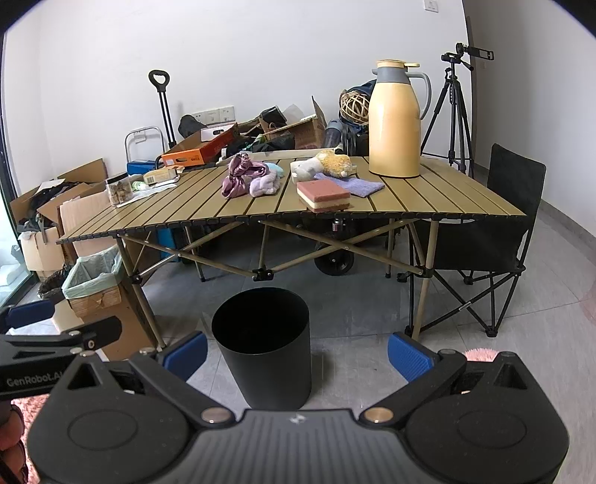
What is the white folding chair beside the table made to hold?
The folding chair is black, not white.

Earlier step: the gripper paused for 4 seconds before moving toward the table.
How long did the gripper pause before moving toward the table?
4 seconds

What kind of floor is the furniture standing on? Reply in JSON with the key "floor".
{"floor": "grey tiles"}

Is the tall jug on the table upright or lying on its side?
It is standing upright.

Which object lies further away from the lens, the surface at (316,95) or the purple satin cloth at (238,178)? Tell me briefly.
The surface at (316,95) lies farther out.

